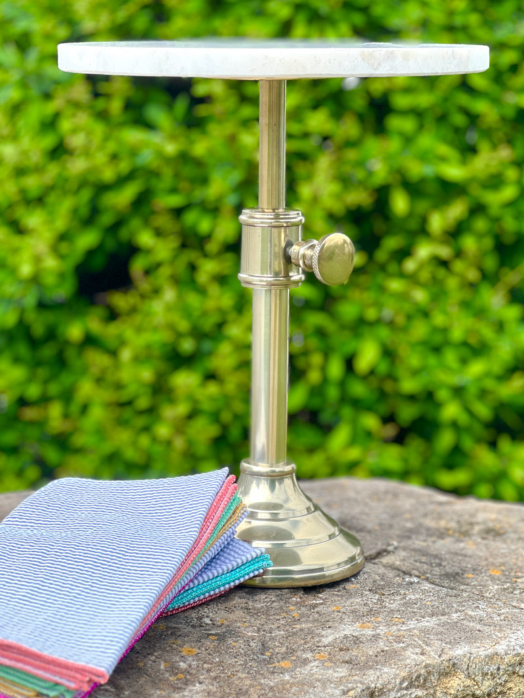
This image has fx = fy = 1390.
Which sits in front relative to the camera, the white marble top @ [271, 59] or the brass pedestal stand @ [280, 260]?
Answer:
the white marble top
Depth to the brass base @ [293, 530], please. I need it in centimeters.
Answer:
103.6 centimetres
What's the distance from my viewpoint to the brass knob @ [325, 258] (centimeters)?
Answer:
97.2 centimetres
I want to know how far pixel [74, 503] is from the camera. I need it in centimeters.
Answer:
103.5 centimetres
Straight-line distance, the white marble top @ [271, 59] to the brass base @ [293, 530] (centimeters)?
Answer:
35.9 centimetres
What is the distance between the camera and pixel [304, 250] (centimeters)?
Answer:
99.8 centimetres
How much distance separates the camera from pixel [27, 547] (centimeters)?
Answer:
96.9 centimetres
